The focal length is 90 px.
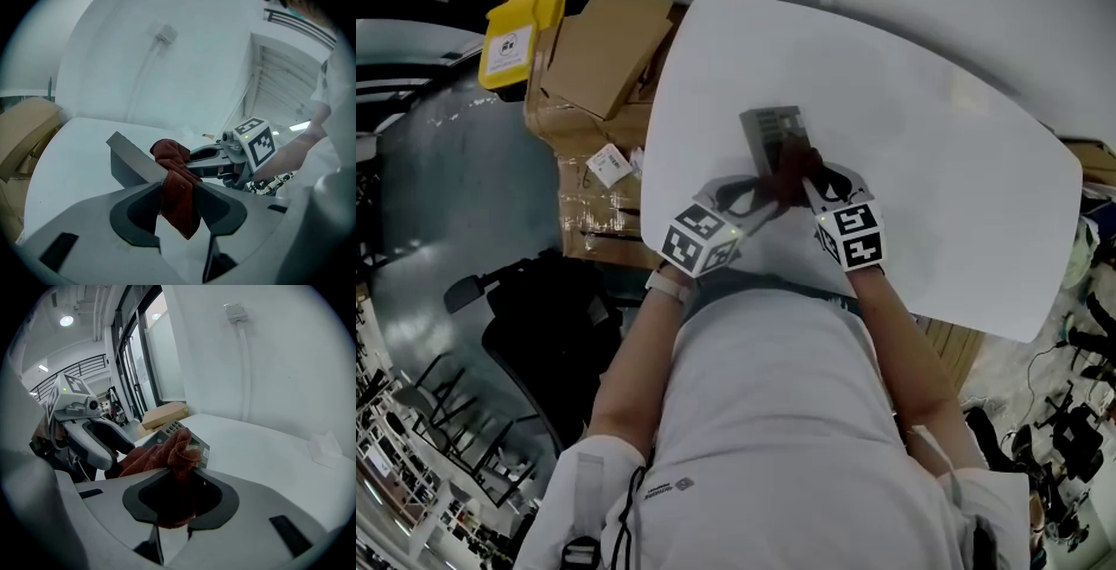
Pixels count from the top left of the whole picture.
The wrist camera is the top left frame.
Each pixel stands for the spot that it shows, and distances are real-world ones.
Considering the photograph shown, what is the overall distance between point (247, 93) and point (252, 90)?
230mm

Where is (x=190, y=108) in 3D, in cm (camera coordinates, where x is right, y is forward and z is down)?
(11.1, 72.6, -29.6)

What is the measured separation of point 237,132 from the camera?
14.8 centimetres

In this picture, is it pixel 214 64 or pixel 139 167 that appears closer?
pixel 139 167

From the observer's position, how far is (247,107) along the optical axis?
3270 mm

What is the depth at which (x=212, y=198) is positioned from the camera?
0.208ft

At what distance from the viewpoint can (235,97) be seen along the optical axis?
4.540ft

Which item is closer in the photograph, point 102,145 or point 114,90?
point 102,145

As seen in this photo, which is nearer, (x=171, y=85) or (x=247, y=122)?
(x=247, y=122)

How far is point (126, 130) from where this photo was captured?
1.201 ft

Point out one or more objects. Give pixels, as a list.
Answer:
- dark red cloth (171, 152)

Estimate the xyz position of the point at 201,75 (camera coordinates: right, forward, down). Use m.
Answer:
(0.187, 0.558, -0.519)

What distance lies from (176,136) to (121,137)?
43.6cm

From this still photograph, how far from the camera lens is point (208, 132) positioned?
141.6 centimetres

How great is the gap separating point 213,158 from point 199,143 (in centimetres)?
53.7

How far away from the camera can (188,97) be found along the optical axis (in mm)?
630

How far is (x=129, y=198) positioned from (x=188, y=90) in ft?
2.26

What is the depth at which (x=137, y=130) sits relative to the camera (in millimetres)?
409
